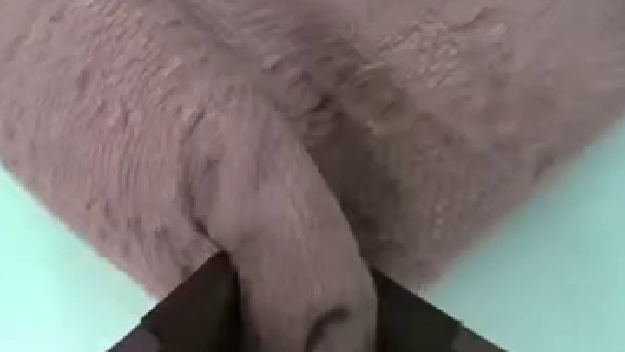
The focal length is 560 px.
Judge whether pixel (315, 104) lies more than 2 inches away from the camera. yes
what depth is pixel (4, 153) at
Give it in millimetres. About 121 millimetres from the camera.
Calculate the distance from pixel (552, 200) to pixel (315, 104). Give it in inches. They're about 2.2 inches apart.
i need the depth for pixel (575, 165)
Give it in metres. 0.129 metres.
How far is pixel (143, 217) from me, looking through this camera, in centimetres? 11.1 centimetres or so.
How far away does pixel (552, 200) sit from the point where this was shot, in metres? Around 0.130 metres.
